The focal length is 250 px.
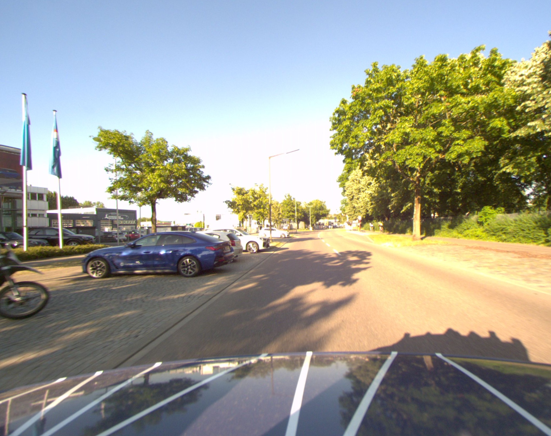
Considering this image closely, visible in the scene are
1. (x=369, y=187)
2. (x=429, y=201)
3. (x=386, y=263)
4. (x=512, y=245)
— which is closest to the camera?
(x=386, y=263)

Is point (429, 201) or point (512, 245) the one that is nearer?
point (512, 245)

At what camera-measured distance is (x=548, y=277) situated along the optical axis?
21.2 feet

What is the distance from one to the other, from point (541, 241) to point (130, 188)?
24.5 metres

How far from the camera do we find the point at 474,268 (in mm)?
8402

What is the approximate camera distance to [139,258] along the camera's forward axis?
27.7ft

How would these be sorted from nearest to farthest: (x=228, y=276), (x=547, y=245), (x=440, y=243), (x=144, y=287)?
(x=144, y=287) < (x=228, y=276) < (x=547, y=245) < (x=440, y=243)

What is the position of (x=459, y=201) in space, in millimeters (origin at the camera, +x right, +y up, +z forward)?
(18285, 1633, 22676)

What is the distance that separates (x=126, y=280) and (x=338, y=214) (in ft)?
206

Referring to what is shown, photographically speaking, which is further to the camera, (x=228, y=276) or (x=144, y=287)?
(x=228, y=276)

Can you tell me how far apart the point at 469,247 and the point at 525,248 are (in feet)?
8.94

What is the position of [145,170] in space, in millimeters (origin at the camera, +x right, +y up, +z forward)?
(-8639, 3238, 18776)

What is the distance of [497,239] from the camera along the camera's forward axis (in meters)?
14.8

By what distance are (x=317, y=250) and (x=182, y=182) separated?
32.7 feet

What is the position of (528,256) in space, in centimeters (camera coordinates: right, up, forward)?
(1135, -174, 972)

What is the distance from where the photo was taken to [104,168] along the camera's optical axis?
1709 centimetres

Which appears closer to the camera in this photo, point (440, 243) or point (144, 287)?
point (144, 287)

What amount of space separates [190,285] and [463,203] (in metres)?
25.3

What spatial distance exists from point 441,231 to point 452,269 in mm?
15901

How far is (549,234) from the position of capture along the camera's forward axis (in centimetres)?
1130

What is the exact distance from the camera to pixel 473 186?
795 inches

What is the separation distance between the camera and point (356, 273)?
846cm

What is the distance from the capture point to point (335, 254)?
14.5 m
